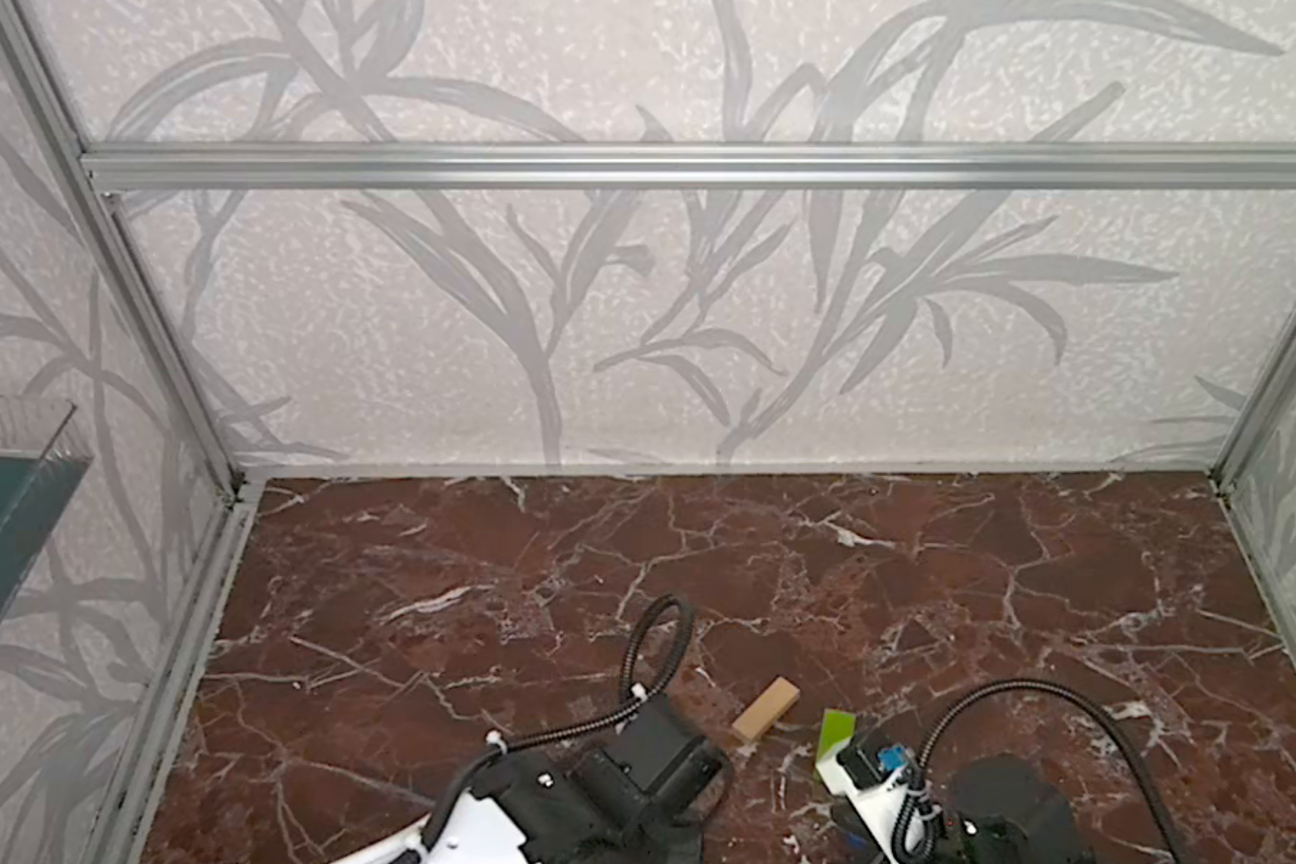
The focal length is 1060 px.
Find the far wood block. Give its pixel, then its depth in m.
(769, 702), 1.027 m
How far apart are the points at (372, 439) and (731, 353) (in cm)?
43.7
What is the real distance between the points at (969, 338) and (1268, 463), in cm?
39.4
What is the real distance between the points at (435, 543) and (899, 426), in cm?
55.6
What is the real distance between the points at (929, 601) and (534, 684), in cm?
42.7
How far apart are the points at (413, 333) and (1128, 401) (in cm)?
81.4
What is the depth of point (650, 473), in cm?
124.2
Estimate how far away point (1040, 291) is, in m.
1.109
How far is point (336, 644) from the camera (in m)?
1.088
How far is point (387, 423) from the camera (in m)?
1.228
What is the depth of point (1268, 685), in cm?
106.2
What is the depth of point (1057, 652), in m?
1.086
